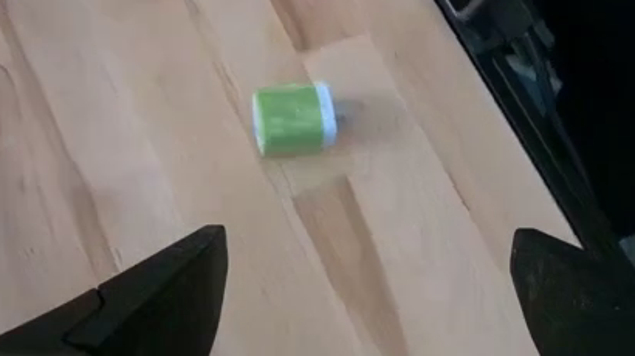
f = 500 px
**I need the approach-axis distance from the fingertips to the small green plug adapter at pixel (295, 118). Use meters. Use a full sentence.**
In the pointing direction, the distance still to close between the jaws and the small green plug adapter at pixel (295, 118) is 0.13 m.

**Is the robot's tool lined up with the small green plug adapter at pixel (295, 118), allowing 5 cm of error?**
yes

